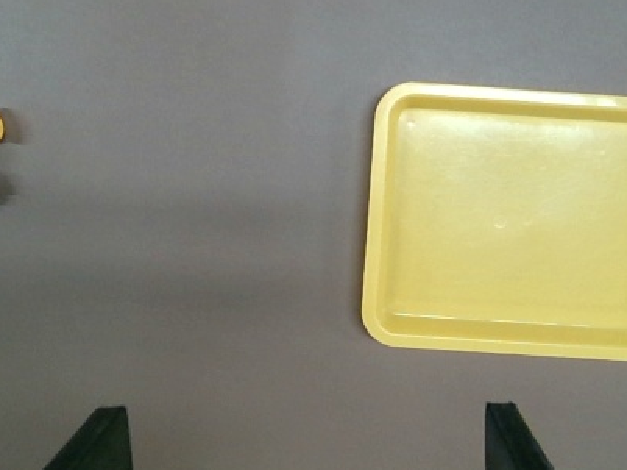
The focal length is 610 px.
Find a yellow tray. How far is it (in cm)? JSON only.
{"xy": [537, 217], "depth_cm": 62.0}
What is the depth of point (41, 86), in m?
0.606
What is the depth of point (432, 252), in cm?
62.5
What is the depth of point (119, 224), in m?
0.622
